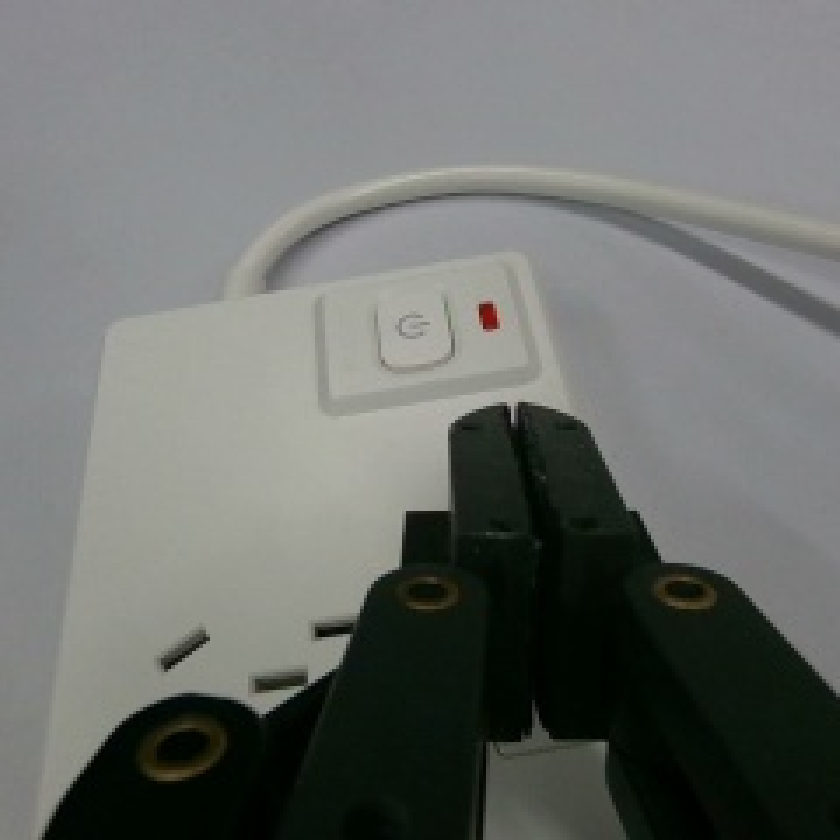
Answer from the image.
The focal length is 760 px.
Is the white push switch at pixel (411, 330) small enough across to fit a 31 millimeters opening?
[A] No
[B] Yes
[B]
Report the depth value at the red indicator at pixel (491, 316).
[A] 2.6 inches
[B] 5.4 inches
[B]
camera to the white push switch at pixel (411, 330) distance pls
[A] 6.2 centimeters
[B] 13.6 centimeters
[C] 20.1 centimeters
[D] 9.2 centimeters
[B]
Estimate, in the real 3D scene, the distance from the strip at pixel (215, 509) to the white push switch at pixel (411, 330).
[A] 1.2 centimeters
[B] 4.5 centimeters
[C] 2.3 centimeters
[B]
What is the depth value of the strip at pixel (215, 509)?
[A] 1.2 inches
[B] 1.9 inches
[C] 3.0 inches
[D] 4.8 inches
[D]
